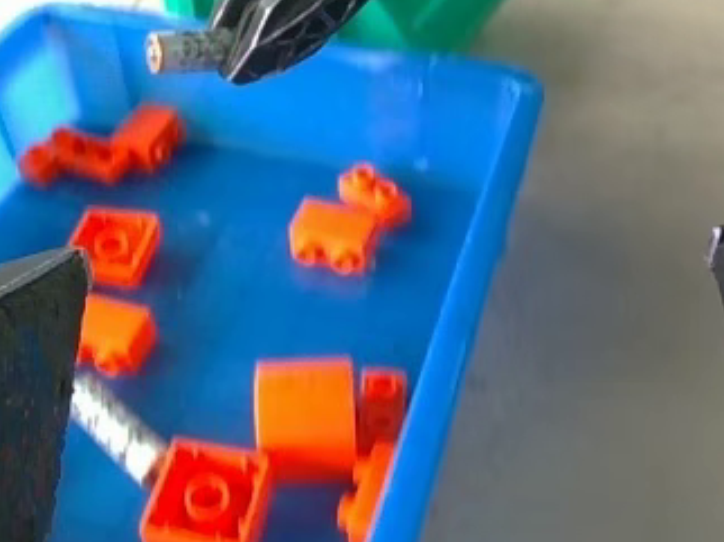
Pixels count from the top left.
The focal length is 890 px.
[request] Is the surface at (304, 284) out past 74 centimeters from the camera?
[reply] No
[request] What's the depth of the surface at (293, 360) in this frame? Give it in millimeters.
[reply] 313 millimeters
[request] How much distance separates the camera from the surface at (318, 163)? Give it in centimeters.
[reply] 38.8 centimeters
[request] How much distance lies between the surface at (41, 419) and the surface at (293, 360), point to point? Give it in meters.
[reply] 0.230 meters
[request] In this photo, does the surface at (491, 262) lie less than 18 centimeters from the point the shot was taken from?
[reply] No
